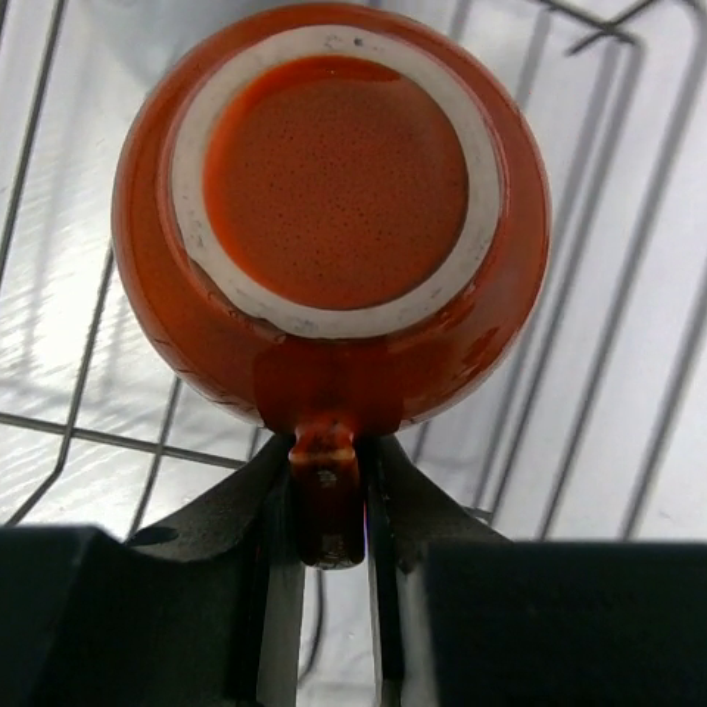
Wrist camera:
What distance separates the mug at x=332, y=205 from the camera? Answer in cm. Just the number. 8.8
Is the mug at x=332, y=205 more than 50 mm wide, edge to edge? Yep
